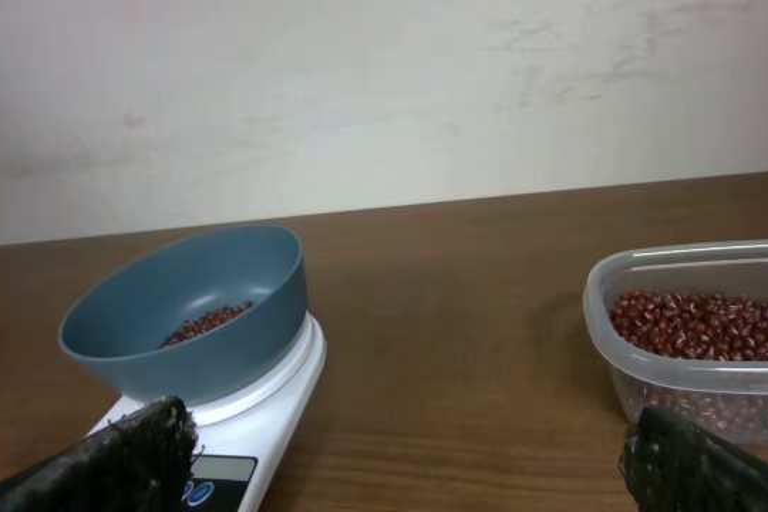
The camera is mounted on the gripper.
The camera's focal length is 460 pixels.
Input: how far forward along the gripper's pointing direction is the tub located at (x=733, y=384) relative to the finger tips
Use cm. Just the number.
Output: 10
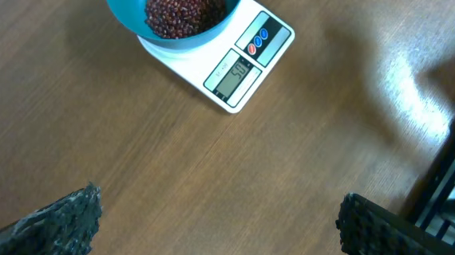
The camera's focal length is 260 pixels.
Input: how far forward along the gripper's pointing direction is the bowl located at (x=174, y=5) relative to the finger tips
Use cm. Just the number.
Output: 31
